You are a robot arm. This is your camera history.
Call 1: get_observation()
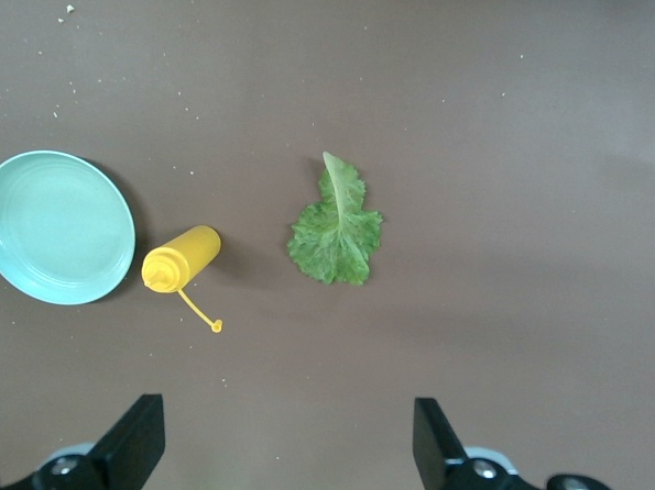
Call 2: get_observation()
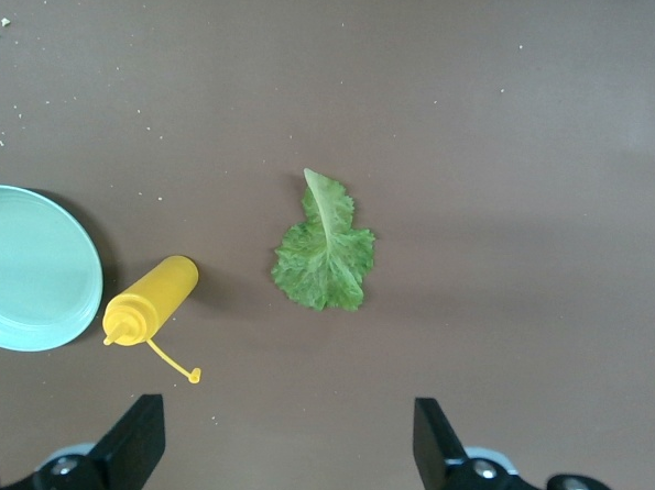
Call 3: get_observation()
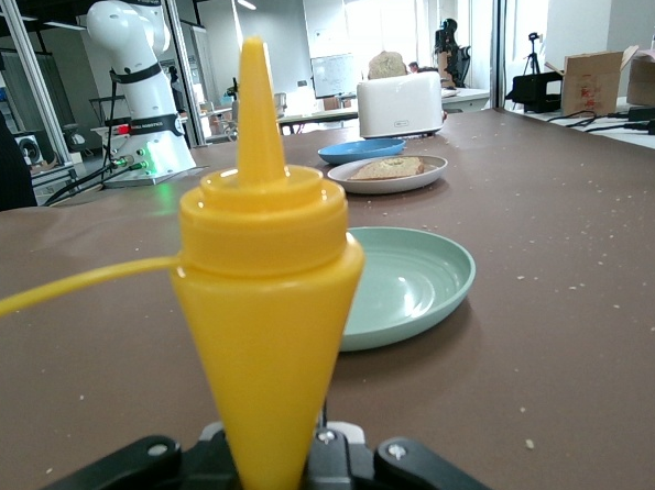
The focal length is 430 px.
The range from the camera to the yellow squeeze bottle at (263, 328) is 87 mm.
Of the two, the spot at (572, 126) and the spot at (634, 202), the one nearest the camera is the spot at (634, 202).
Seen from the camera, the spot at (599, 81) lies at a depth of 1147 mm.
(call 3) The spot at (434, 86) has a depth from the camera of 1129 mm.
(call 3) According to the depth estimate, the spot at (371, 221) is 543 mm from the camera.
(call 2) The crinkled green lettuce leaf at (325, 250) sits 479 mm from the camera.
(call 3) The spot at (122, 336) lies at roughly 341 mm from the camera.
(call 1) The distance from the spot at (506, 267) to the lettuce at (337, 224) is 235 mm.
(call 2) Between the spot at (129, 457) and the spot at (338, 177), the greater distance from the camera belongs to the spot at (338, 177).
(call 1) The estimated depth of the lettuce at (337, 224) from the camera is 534 mm.
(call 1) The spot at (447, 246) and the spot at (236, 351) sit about 322 mm from each other.
